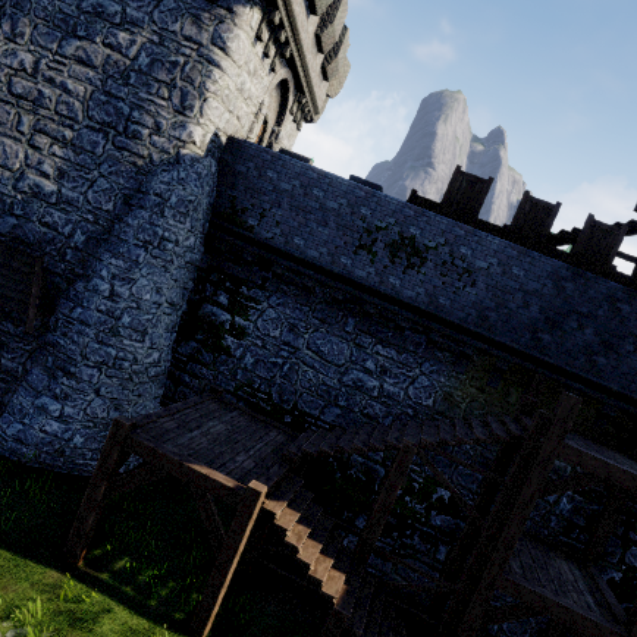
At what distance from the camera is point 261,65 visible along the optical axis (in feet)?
47.5

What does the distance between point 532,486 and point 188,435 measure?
7.35 meters

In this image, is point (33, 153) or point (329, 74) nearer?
point (33, 153)

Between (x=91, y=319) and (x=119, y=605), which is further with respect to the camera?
(x=91, y=319)

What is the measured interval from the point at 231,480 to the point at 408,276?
7.04 meters

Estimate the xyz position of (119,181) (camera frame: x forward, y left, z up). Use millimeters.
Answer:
(13036, 5180, 3642)

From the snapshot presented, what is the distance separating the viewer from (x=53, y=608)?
906cm

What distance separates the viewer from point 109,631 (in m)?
8.95

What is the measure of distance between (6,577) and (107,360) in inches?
198

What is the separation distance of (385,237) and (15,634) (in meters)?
11.3

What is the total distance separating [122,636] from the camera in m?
8.97

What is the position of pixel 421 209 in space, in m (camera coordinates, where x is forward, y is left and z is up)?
(12.80, -2.94, 3.03)

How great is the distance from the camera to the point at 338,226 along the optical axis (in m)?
13.4

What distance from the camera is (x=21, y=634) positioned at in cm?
854

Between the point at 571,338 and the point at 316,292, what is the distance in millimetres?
7228

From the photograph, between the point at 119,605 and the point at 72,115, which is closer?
the point at 119,605

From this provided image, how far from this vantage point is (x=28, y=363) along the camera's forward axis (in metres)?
13.7

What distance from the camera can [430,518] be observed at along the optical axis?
1336 cm

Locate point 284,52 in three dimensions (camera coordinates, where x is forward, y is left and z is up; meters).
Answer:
(15.02, 1.00, 8.44)

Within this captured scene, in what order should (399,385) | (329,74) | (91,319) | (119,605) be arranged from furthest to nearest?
1. (329,74)
2. (399,385)
3. (91,319)
4. (119,605)

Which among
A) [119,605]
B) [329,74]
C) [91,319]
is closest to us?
[119,605]

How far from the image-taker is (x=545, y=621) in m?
12.6

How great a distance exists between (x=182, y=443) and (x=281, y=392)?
4.73 m
